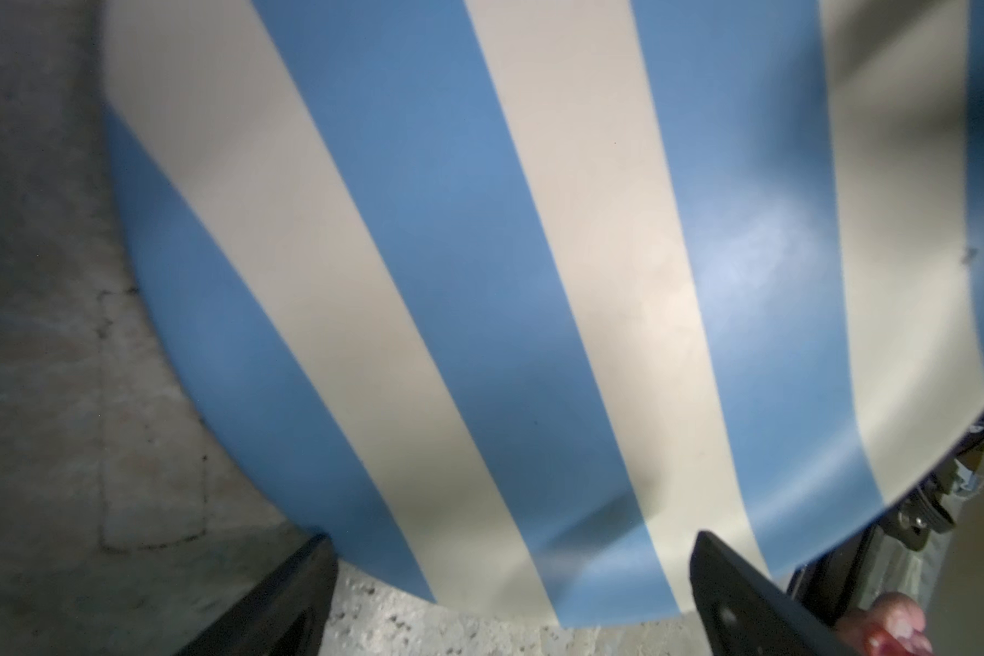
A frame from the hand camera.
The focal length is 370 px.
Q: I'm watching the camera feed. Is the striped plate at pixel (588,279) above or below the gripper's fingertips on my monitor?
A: The striped plate at pixel (588,279) appears above the gripper's fingertips in the photo.
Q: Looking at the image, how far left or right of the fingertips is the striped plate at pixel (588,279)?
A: Roughly 1.7 cm to the right.
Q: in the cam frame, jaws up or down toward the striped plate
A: Camera frame says up.
